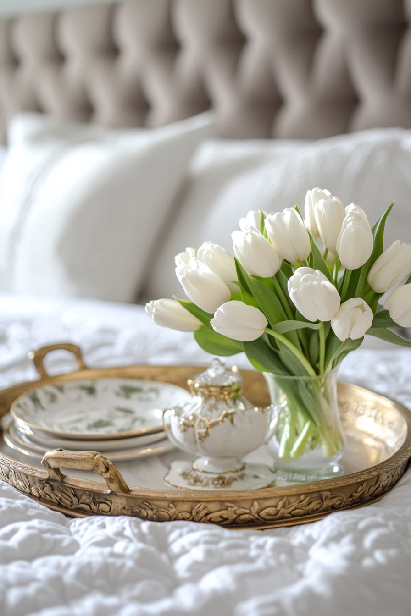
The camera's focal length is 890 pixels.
Query: I need the length of the sugar bowl lid.
A) 0.057 m
B) 0.102 m
Result: A)
Query: I need the length of the white porcelain plate at <97, 408>.
A) 0.226 m
B) 0.383 m
Result: A)
Query: I need the length of the clear glass vase.
A) 0.110 m
B) 0.174 m
Result: A)
Query: I need the length of the brass tray handle at <84, 465>.
A) 0.085 m
B) 0.026 m
C) 0.057 m
D) 0.039 m
Result: A)
Query: Can I get the width of the porcelain sugar bowl?
A) 0.136 m
B) 0.021 m
C) 0.040 m
D) 0.074 m
Result: A)
Query: camera to the green tulip leaf at <374, 254> distance pls
A) 0.904 m
B) 3.467 m
C) 1.415 m
D) 2.215 m
Result: A)
Query: what's the real distance the sugar bowl lid at <215, 378> to the brass tray handle at <84, 465>
A) 0.400 m
B) 1.881 m
C) 0.867 m
D) 0.184 m
Result: D)
Query: Which lies at a shorter distance from the camera: the clear glass vase or the white porcelain plate at <97, 408>?
A) the clear glass vase
B) the white porcelain plate
Result: A)
